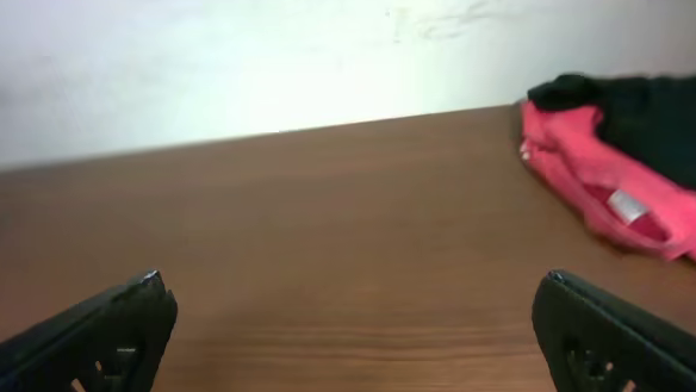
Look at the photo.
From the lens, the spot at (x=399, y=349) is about 27.7 cm away.
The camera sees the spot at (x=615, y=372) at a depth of 6.4 cm.
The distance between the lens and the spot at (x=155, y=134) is 66.5 cm.
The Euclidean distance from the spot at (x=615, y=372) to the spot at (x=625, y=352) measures 0.5 cm.
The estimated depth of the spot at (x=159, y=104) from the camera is 63.2 cm.
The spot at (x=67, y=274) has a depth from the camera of 42.1 cm.
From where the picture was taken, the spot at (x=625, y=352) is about 6.2 cm away.
